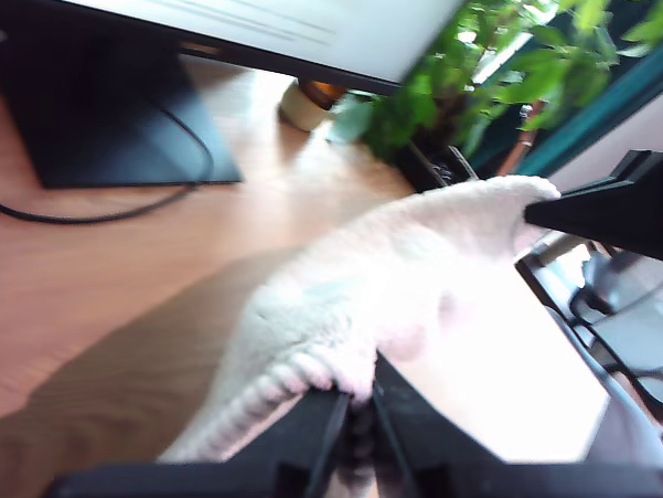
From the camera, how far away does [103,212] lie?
0.379m

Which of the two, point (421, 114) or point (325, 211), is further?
point (421, 114)

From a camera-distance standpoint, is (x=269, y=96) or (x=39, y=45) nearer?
(x=39, y=45)

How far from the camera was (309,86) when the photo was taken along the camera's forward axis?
0.588 metres

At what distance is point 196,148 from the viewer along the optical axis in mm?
476

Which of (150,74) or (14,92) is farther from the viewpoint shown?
(150,74)

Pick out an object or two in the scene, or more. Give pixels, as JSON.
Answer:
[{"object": "cloth", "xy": [403, 273]}]

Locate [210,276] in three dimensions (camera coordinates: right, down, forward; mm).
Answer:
(-98, 22, 405)

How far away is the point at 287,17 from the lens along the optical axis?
403mm

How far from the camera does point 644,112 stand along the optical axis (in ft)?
5.252

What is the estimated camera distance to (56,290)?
12.70 inches

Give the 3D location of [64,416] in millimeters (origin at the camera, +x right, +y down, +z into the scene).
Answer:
(-149, 94, 283)

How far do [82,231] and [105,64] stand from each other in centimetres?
18.2

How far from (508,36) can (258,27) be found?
35.3 centimetres

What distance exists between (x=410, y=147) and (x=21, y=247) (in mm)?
508

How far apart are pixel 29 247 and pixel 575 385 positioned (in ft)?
2.207

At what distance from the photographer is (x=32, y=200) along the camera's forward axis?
349 millimetres

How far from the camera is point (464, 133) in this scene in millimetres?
696
